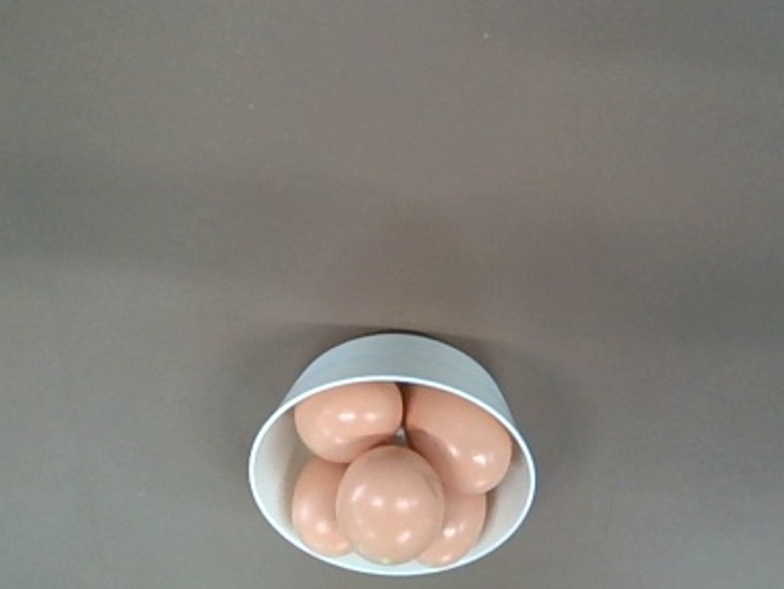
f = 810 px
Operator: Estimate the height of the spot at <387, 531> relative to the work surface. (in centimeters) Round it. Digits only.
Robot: 8
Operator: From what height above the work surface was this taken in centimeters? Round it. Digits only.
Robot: 28
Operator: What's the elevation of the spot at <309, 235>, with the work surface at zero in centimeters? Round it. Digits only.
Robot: 0
